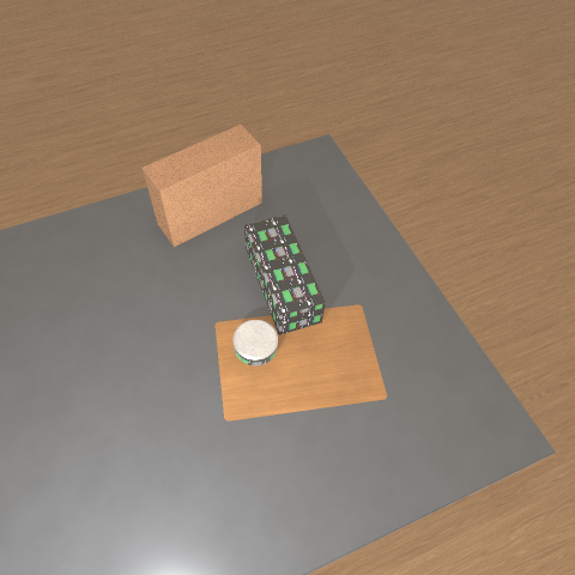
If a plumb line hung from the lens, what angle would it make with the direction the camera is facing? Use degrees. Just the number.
33

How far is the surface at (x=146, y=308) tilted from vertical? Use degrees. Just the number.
90

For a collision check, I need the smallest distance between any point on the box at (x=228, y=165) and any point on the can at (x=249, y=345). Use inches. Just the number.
10.2

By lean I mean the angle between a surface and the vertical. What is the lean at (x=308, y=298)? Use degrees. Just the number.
90

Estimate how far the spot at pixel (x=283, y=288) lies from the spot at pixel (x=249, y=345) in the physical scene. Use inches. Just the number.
4.9

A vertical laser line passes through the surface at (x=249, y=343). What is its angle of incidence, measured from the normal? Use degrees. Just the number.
0

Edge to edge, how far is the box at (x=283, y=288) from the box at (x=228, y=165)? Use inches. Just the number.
3.5

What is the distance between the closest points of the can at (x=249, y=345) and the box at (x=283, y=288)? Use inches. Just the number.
0.3

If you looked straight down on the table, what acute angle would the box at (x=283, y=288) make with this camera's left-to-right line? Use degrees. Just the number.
71

